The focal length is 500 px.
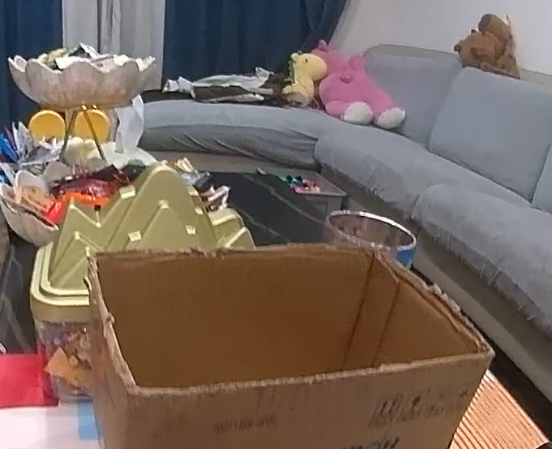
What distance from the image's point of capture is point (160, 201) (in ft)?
1.292

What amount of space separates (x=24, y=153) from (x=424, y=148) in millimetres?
1817

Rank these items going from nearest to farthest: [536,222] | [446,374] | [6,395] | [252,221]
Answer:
1. [446,374]
2. [6,395]
3. [252,221]
4. [536,222]

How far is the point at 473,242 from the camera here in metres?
1.228

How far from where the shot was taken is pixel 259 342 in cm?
39.8

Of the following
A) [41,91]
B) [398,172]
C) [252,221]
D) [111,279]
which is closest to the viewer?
[111,279]

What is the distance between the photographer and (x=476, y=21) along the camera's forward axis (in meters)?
2.310

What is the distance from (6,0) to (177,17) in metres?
0.903

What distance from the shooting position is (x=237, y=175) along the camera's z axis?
1.191 meters

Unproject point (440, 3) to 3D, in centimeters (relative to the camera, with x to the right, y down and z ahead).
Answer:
(99.2, -126.0, 253.0)

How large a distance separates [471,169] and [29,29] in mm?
2161

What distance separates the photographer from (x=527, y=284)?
3.437ft

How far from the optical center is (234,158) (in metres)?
2.059

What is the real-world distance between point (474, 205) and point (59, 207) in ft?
3.672

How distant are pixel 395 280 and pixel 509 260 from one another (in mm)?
860

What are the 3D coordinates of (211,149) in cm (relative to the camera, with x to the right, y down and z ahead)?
(-24.8, -30.4, 201.3)

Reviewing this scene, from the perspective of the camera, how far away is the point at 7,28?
7.141 ft

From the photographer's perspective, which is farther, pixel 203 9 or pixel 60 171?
pixel 203 9

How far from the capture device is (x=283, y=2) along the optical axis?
2755mm

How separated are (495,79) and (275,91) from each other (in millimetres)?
1067

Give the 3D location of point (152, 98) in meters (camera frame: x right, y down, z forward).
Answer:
(-0.545, -0.608, 2.271)

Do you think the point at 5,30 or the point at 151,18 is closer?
the point at 5,30

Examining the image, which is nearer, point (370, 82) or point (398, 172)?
point (398, 172)
